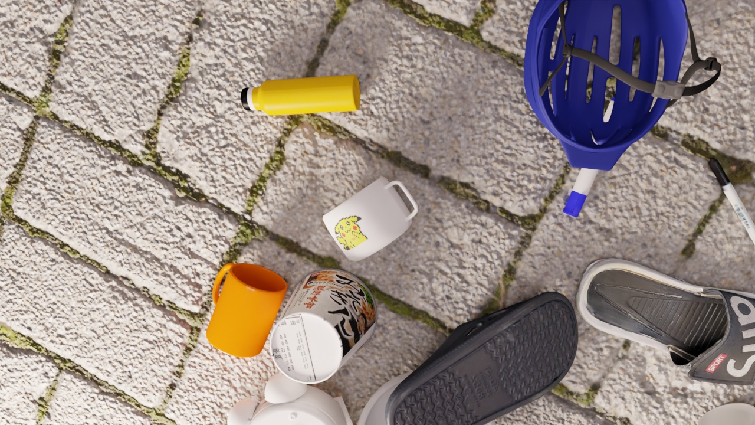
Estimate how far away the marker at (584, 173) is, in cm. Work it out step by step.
Edge pixels: (613, 98), (564, 213)
Real size parallel to the image plane ≈ 14.5 cm
Size in pixels = √((613 − 564)² + (213 − 98)²) = 125 px
Focal length ≈ 540 px
Distance = focal length × real size ÷ size in pixels = 540 × 14.5 ÷ 125 = 62.6 cm
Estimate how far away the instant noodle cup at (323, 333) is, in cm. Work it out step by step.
Edge pixels: (362, 282), (278, 369)
Real size parallel to the image plane ≈ 15.0 cm
Size in pixels = √((362 − 278)² + (369 − 282)²) = 121 px
Distance = focal length × real size ÷ size in pixels = 540 × 15.0 ÷ 121 = 66.9 cm
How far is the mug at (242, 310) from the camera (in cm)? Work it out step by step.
Edge pixels: (258, 265), (223, 352)
Real size parallel to the image plane ≈ 12.3 cm
Size in pixels = √((258 − 223)² + (352 − 265)²) = 94 px
Distance = focal length × real size ÷ size in pixels = 540 × 12.3 ÷ 94 = 70.7 cm
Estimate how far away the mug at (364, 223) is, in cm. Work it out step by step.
Edge pixels: (336, 243), (410, 193)
Real size parallel to the image plane ≈ 10.6 cm
Size in pixels = √((410 − 336)² + (243 − 193)²) = 89 px
Distance = focal length × real size ÷ size in pixels = 540 × 10.6 ÷ 89 = 64.3 cm
